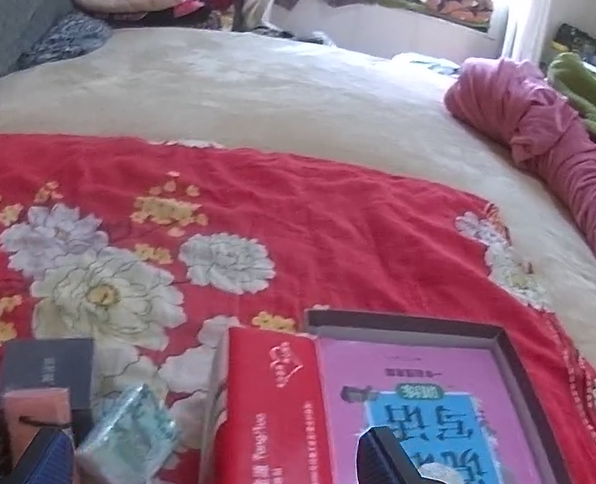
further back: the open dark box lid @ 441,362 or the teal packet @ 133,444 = open dark box lid
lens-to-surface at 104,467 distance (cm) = 26.1
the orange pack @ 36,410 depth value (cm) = 25.1
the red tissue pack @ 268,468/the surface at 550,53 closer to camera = red tissue pack @ 268,468
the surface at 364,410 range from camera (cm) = 38.6
